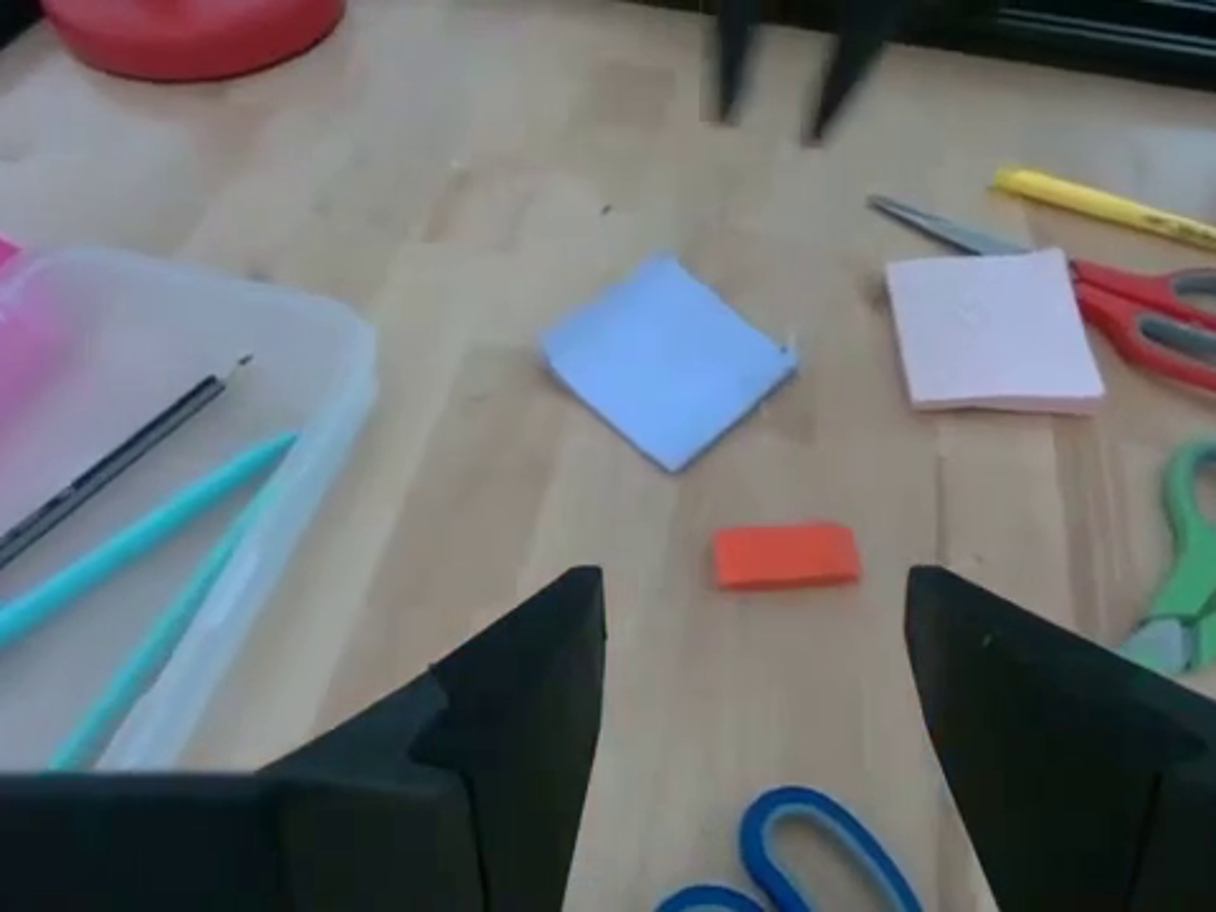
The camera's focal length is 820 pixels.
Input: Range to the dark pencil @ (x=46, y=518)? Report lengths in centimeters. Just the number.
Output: 26.4
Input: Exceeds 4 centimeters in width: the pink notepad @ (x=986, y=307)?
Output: Yes
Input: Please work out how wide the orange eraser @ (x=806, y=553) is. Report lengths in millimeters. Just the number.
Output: 21
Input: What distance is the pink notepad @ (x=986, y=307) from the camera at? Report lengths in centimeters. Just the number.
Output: 34.1
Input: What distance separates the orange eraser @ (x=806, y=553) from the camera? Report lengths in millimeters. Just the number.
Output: 278
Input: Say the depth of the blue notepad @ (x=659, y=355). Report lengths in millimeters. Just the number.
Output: 325
